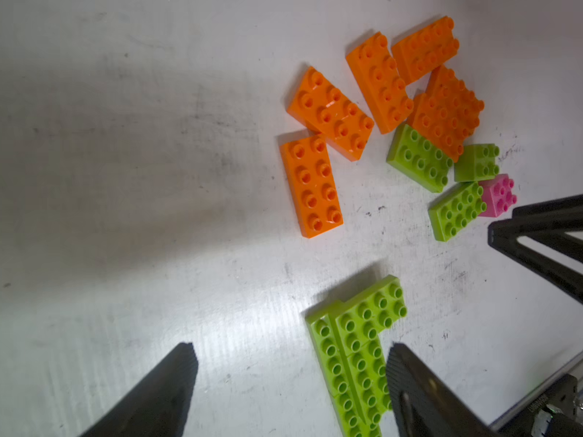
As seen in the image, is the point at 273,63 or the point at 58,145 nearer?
the point at 58,145

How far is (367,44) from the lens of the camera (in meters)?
0.179

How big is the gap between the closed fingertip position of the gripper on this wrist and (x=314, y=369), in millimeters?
115

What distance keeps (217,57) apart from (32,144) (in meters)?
0.104

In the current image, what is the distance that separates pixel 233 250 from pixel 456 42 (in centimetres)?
24.4

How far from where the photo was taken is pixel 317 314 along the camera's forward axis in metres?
0.184

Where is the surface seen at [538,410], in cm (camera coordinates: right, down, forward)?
(32.5, 23.7, 32.1)

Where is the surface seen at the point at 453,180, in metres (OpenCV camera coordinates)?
(0.158, -0.035, 0.239)

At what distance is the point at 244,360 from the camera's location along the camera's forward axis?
16.9cm

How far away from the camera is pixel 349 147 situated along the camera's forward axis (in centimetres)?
17.9

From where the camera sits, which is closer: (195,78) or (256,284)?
(195,78)

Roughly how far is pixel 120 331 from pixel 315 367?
5.37 inches

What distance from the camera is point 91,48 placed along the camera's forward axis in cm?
12.5

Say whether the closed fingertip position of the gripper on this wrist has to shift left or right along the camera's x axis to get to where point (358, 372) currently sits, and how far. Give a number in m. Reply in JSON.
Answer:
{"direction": "right", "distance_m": 0.050}

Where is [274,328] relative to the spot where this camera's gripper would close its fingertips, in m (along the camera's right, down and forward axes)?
(-0.012, 0.024, 0.080)

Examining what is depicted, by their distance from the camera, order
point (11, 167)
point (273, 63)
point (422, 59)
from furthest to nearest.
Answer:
point (422, 59)
point (273, 63)
point (11, 167)

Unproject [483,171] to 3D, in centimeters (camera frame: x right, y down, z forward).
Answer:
(17.7, -4.0, 22.5)

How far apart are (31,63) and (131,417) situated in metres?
0.154

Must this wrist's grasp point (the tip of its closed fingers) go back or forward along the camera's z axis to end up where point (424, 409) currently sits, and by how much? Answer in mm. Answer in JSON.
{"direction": "back", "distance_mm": 25}

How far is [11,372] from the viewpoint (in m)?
0.122

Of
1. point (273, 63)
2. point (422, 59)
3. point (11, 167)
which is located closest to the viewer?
point (11, 167)

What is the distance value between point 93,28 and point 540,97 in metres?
0.431

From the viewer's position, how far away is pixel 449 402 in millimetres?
66

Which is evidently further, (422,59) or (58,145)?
(422,59)

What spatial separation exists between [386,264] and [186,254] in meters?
0.160

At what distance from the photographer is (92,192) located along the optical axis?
0.129 m

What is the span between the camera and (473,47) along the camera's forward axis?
0.237m
